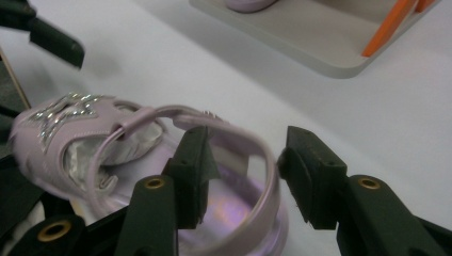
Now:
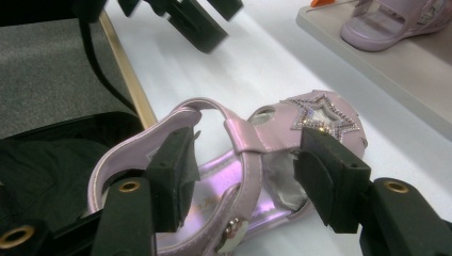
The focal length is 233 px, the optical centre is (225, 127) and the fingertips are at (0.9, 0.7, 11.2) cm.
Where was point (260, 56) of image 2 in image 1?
[150, 42]
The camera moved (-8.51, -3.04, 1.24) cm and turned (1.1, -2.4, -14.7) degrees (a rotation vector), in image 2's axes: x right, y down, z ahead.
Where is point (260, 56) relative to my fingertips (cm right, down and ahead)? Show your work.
In image 1: (150, 42)
Lens distortion: small
Without the rotation = (150, 42) rotated by (-1.1, 2.4, 14.7) degrees = (184, 33)
Disparity in x = 184 - 260 = -76 px
Pixels from centre = 184 - 225 = -41 px
Depth = (focal length * move right - pixels from centre * move ahead) / disparity = (233 * (-8.51) - (-41) * 1.24) / (-76) = (-1982.83 - (-50.84)) / (-76) = -1931.99 / (-76) = 25.4 cm
Right of the camera ~ 3.8 cm
Down from the camera ~ -7.9 cm
Offset = (right, down, depth) - fingertips = (3.8, -7.9, 25.4) - (0.9, 0.7, 11.2) = (2.9, -8.6, 14.2) cm
If I closed now, would that point be between the fingertips? no
